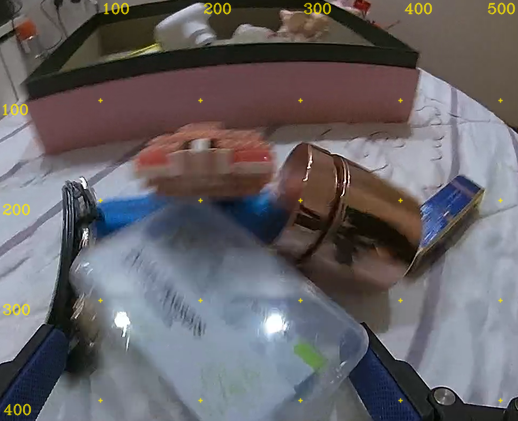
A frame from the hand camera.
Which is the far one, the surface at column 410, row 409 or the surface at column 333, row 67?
The surface at column 333, row 67.
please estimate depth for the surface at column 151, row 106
~19.2 centimeters.
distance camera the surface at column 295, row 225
~10.1 centimeters.
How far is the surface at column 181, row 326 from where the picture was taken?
~8.3 centimeters.
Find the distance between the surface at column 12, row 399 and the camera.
~5.6 centimeters.
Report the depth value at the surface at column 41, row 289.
~12.0 centimeters.
